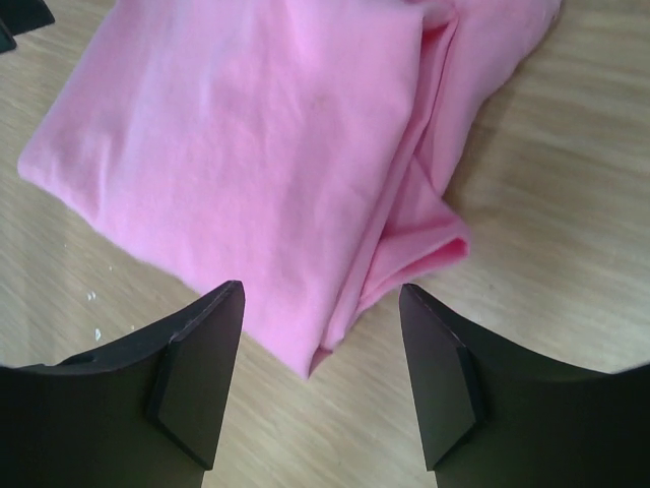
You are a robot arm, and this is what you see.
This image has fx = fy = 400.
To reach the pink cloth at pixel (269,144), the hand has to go left.
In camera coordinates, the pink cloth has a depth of nineteen centimetres.
